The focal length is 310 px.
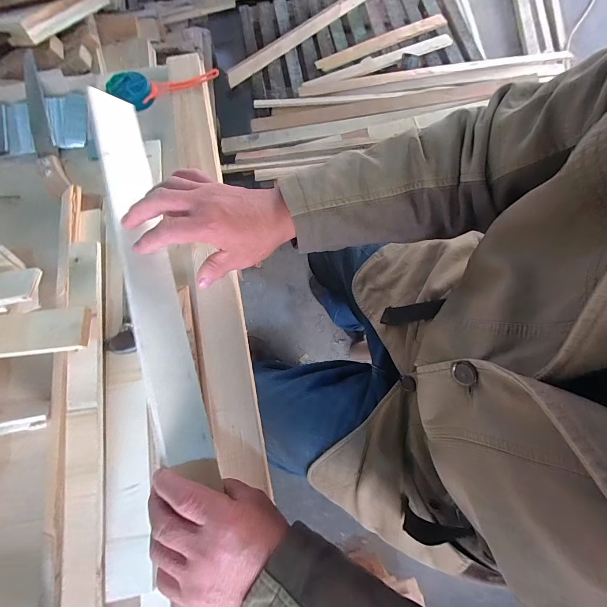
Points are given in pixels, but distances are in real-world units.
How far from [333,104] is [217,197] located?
3.405ft

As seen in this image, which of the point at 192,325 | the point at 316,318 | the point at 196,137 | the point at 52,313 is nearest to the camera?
the point at 52,313

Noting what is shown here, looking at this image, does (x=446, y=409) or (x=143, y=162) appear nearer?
(x=446, y=409)

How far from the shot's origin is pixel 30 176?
20.63 inches

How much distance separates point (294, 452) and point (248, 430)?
0.356ft

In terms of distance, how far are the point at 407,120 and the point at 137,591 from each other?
4.395ft

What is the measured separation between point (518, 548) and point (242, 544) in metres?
0.200

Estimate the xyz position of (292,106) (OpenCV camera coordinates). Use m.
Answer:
(-0.040, -0.734, 1.137)

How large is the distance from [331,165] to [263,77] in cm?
119.0

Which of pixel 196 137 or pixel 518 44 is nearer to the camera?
pixel 196 137

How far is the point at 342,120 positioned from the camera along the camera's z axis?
43.22 inches

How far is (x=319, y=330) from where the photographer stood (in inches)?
41.38

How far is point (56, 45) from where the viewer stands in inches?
34.36

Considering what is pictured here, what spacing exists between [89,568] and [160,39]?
4.852 ft

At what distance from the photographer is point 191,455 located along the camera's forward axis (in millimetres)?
309

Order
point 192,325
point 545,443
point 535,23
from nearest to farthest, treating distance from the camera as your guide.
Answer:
point 545,443, point 192,325, point 535,23

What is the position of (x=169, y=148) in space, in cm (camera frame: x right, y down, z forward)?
(-23.4, -27.1, 53.4)

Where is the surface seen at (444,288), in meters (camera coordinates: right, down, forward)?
(0.196, -0.021, 0.424)

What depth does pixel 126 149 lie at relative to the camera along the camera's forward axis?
0.365 m

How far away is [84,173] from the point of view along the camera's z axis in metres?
0.529

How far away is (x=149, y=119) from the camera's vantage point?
1.772 ft

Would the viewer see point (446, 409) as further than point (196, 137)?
No

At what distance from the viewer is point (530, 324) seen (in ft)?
0.777
